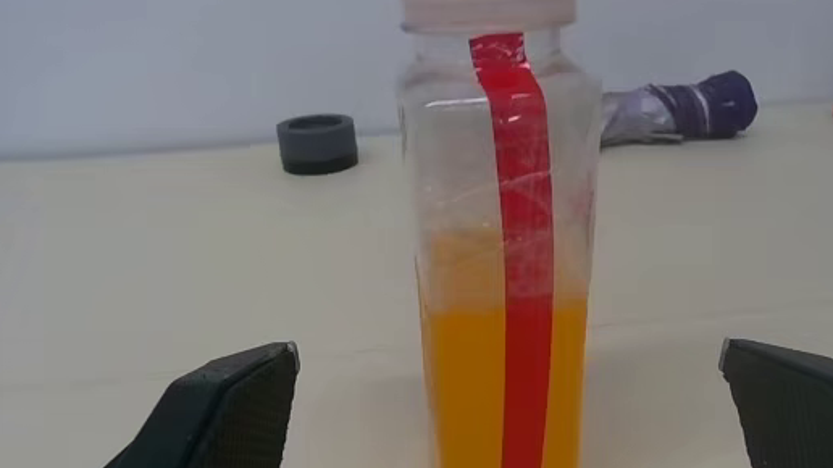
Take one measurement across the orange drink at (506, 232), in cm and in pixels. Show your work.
Physical size ≈ 4.1 cm
Endpoints: (417, 239), (593, 226)
Size in pixels = sqrt((593 - 417)^2 + (239 - 226)^2) = 176 px
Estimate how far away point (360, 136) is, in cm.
59.9
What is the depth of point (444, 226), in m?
0.145
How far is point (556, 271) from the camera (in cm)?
15.1
